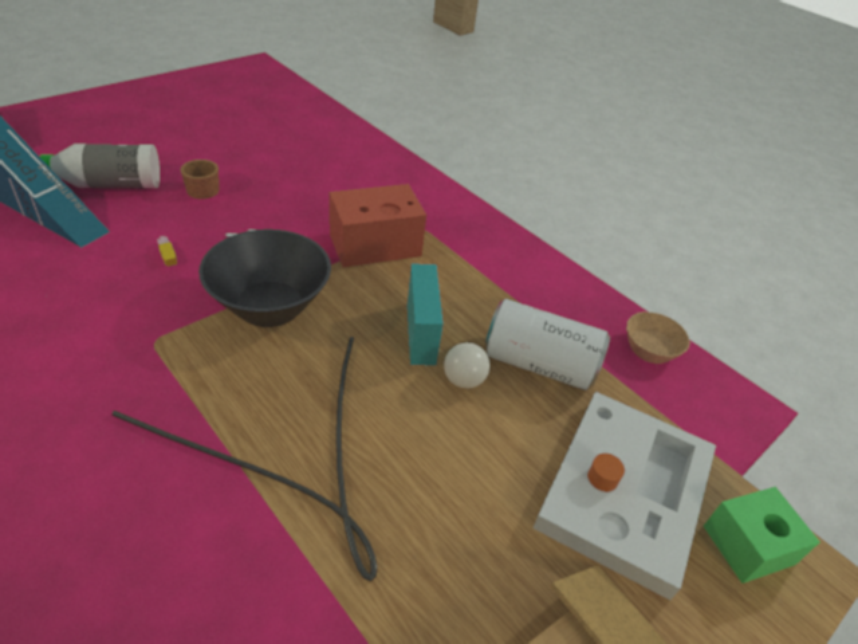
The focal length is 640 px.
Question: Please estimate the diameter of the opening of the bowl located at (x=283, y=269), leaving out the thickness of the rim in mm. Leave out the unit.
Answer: 134

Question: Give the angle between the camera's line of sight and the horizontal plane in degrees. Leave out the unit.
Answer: 44

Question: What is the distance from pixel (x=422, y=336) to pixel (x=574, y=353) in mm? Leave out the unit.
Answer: 157

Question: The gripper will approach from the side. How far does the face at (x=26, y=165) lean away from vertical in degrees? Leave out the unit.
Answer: 57

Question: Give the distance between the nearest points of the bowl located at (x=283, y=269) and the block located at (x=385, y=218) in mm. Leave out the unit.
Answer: 39

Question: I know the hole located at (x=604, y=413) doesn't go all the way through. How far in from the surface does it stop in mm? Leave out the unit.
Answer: 8

